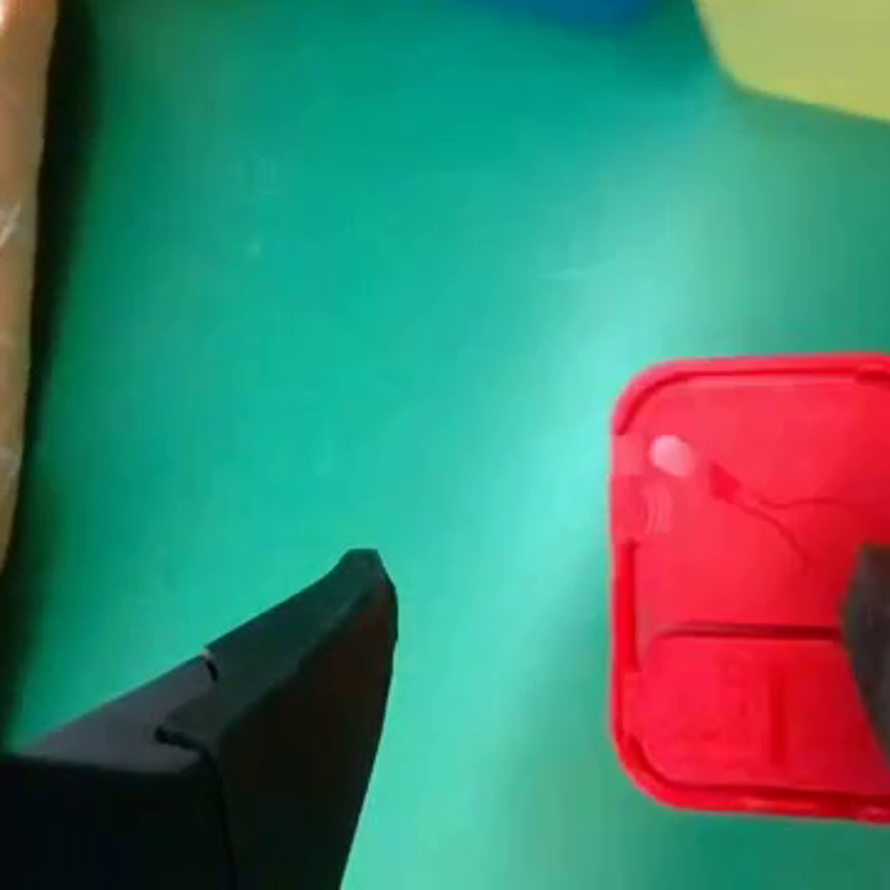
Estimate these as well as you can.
### Identify whether the red paprika tin located at (x=782, y=582) is left or right of the gripper in the image.
Right

